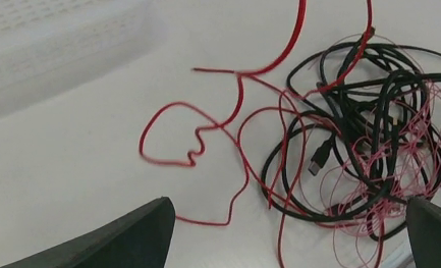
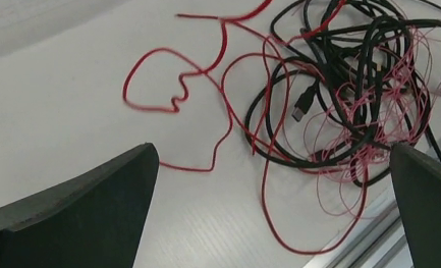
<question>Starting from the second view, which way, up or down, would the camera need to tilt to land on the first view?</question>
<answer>Up.</answer>
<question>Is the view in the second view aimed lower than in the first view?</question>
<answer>Yes.</answer>
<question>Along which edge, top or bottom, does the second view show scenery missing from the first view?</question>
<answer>Bottom.</answer>
